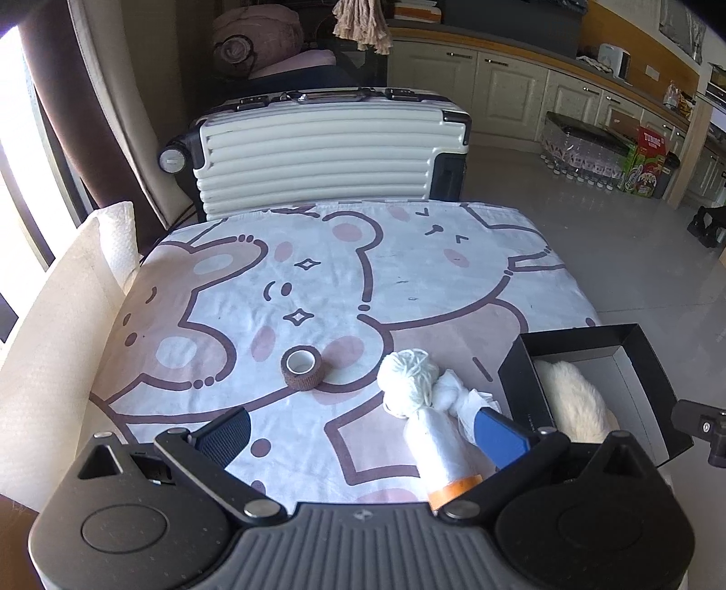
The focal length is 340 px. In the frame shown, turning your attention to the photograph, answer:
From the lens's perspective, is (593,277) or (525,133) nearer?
(593,277)

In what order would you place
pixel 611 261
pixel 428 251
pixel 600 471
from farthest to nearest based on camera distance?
1. pixel 611 261
2. pixel 428 251
3. pixel 600 471

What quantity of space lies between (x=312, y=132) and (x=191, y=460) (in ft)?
1.76

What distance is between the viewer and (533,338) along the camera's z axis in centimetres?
32.2

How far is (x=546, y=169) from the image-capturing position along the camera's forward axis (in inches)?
48.13

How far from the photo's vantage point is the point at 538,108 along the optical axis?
44.91 inches

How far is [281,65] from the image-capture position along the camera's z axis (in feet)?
1.86

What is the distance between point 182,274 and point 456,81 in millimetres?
1291

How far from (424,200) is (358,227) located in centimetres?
14.4

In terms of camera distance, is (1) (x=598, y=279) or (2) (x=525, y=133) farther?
(2) (x=525, y=133)

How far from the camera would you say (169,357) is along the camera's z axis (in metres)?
0.38

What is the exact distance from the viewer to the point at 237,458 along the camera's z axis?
11.96 inches

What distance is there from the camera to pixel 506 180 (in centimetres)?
110.5

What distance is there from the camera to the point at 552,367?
0.30m

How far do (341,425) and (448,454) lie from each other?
0.11 meters

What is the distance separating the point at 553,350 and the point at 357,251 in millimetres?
312

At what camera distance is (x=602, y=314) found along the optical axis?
0.68 meters

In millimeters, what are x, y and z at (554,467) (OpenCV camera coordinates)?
(54, 38, 77)

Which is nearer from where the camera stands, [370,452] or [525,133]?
[370,452]

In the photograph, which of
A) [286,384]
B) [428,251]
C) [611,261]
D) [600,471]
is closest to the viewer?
[600,471]

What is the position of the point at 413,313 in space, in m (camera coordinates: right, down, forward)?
(0.065, -0.021, 0.423)

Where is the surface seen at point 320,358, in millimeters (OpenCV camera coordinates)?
(-44, 30, 350)

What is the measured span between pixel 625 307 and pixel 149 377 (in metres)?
1.03
